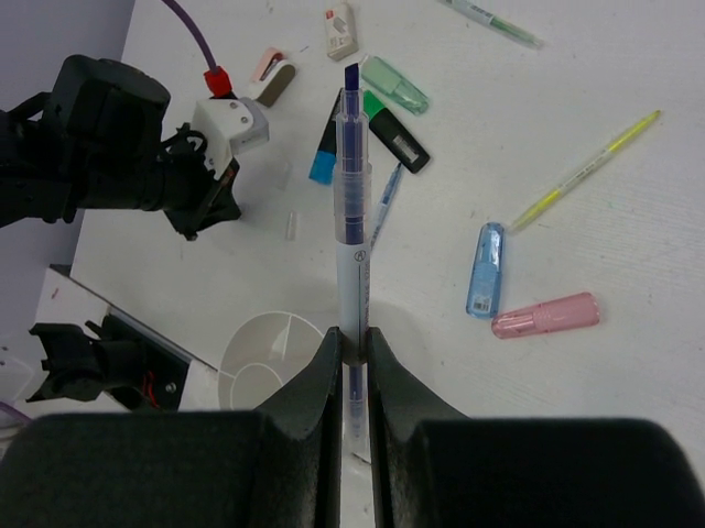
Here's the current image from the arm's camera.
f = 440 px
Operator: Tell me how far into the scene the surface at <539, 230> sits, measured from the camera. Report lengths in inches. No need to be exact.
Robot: About 15 inches
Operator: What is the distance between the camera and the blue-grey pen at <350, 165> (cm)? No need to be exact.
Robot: About 11 centimetres
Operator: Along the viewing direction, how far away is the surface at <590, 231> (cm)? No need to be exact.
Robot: About 35 centimetres
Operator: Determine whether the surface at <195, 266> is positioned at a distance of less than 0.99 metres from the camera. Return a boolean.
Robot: True
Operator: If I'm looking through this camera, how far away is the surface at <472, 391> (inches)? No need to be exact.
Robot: About 16 inches
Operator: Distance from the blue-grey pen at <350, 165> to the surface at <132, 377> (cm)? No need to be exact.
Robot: About 58 centimetres
